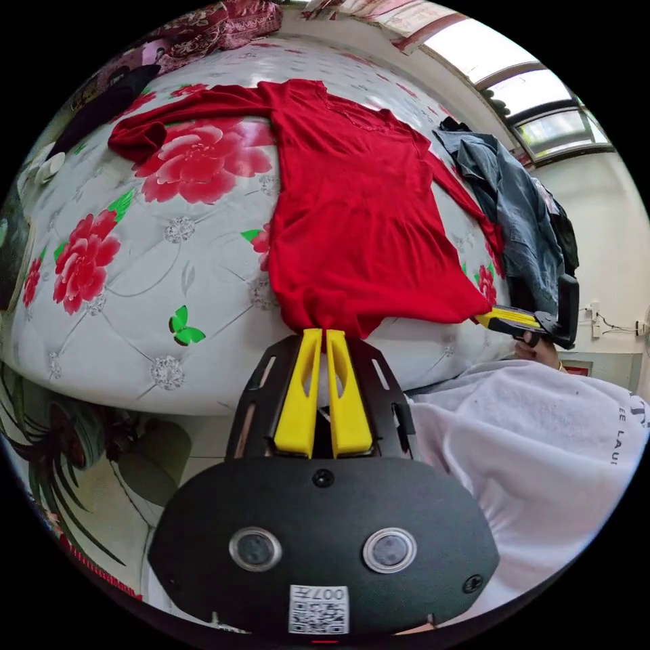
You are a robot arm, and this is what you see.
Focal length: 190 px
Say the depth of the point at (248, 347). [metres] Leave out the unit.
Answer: 0.170
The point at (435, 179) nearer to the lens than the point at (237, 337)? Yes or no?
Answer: No.
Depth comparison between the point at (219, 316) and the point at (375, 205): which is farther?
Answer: point at (375, 205)
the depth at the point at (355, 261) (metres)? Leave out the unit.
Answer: 0.220
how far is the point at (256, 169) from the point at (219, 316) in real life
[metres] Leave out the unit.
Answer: 0.190
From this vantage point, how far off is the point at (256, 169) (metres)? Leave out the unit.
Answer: 0.178
